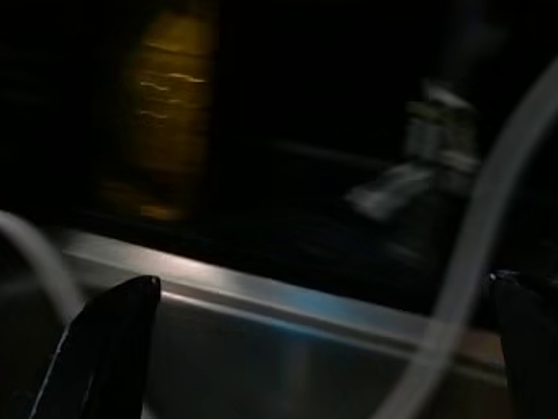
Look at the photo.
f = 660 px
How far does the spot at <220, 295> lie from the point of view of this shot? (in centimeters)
42.0 centimeters

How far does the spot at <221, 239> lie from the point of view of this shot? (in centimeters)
45.4 centimeters

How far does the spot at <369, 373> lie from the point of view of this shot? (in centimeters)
40.5 centimeters

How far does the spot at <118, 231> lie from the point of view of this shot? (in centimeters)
45.6 centimeters

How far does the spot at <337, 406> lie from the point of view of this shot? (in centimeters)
41.5 centimeters

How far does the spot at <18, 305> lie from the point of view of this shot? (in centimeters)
41.3 centimeters

